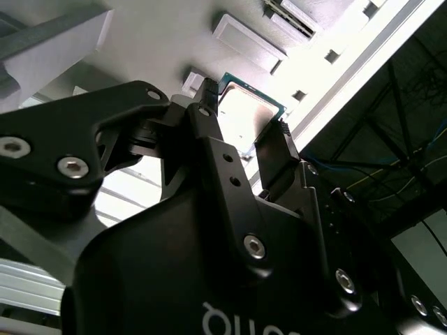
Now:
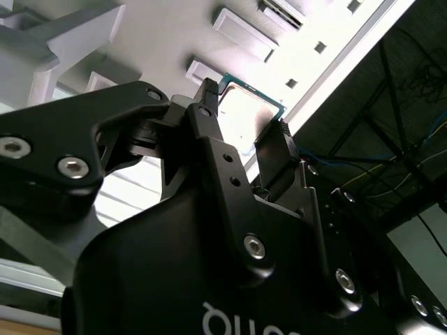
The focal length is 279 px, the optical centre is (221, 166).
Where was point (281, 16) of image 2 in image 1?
[291, 23]
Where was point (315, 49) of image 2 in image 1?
[326, 58]
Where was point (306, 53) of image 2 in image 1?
[317, 63]
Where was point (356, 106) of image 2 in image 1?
[359, 109]
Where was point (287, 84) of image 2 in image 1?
[294, 96]
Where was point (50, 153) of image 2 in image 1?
on the gripper
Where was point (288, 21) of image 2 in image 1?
[298, 29]
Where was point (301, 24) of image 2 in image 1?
[313, 33]
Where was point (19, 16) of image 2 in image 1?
out of view
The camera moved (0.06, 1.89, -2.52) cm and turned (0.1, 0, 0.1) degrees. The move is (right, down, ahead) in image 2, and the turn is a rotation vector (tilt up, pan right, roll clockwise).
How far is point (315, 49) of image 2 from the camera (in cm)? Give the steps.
Match in image 1: (326, 58)
Lens distortion: small
With the camera's turn undone = (326, 58) rotated by (-0.1, 0, -0.1) degrees = (326, 58)
Disparity in x = 326 - 315 = 11 px
Pixels from centre = 326 - 221 = 105 px
Depth = (focal length × move right - pixels from centre × move ahead) / disparity = (279 × 0.06 - 105 × (-2.52)) / 11 = (16.74 - (-264.6)) / 11 = 281.34 / 11 = 25.6 cm
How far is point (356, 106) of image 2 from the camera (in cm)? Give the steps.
Match in image 1: (359, 109)
Lens distortion: small
With the camera's turn undone = (359, 109) rotated by (-0.1, 0, -0.1) degrees = (359, 109)
Disparity in x = 359 - 356 = 3 px, too small to triangulate
Depth ≈ 118.1 cm
